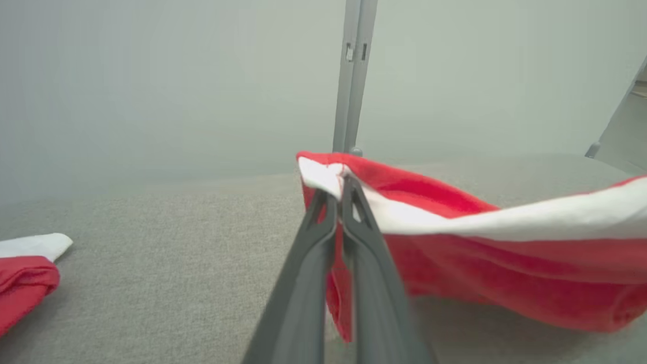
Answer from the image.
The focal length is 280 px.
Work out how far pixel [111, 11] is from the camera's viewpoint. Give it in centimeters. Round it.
46cm.

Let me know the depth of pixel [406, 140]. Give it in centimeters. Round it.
78cm.

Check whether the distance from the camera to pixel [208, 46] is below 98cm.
Yes.

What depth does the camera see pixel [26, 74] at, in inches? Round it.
19in.

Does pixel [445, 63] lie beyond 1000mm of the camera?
No.

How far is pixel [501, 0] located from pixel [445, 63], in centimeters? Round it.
18cm.

